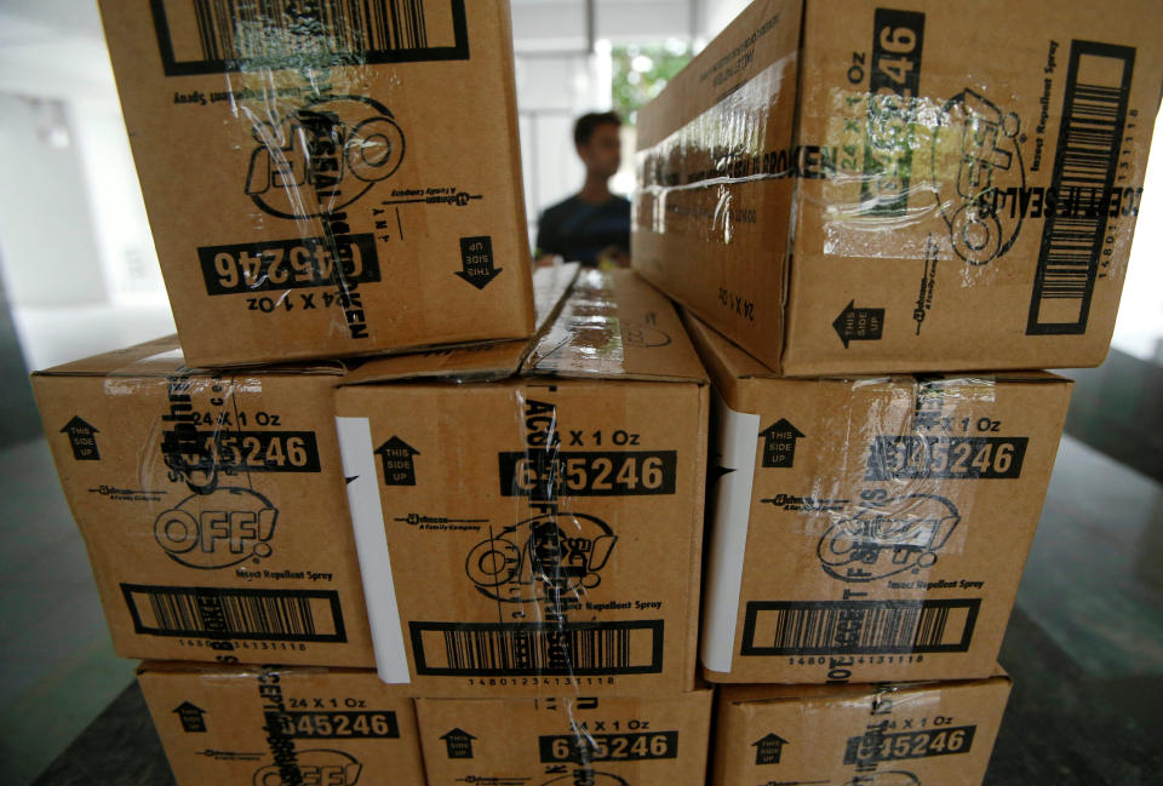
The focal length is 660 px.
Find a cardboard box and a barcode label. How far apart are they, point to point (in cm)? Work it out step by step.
Cardboard box: at (537, 503), depth ~ 29.6 cm
Barcode label: at (1080, 187), depth ~ 28.0 cm
Difference across the image ~ 26.7 cm
Depth difference = 29.6 - 28.0 = 1.6 cm
Total distance = sqrt(difference across the image**2 + depth difference**2) = sqrt(26.7**2 + 1.6**2) = 26.7 cm
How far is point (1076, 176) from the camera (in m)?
0.279
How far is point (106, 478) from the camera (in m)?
0.322
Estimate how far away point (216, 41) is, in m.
0.273
